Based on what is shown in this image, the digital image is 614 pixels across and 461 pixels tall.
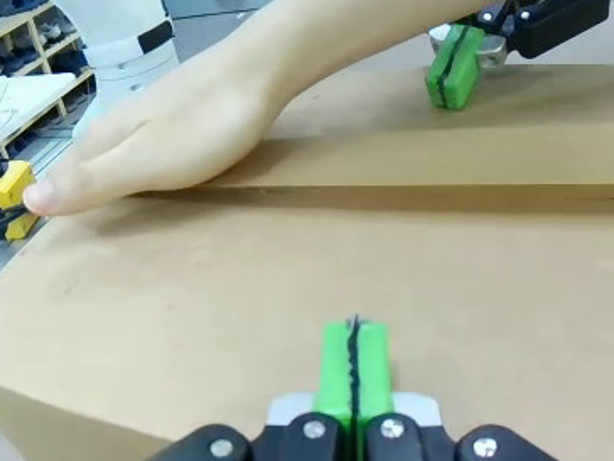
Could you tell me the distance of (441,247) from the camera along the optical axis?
0.204 meters

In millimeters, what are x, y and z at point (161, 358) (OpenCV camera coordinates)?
(-47, 41, 187)

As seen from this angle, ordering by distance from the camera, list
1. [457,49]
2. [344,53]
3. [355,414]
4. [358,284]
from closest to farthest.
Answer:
[355,414] < [358,284] < [344,53] < [457,49]

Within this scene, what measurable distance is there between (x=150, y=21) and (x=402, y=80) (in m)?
0.457

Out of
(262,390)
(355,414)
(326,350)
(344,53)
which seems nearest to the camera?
(355,414)

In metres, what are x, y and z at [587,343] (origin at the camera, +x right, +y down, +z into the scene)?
(0.080, 0.033, 0.158)

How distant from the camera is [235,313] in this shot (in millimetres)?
198

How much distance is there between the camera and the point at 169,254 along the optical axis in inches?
9.07

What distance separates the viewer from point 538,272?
0.606ft

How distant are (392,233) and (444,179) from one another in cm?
3.2

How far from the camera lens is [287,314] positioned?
19.3 centimetres

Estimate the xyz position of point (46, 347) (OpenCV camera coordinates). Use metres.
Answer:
(-0.093, 0.042, 0.199)

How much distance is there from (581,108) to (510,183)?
8.3 centimetres

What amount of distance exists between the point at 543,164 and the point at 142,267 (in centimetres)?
16.1

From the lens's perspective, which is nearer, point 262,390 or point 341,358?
point 341,358

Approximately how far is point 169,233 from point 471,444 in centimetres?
16.9

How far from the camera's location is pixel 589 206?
205 mm

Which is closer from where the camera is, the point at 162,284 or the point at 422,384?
the point at 422,384

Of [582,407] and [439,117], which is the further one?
[439,117]

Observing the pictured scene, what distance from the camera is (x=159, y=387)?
177mm

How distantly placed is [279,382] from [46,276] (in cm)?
12.0

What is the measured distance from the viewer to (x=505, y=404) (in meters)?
0.150

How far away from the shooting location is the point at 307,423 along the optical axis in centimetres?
11.0
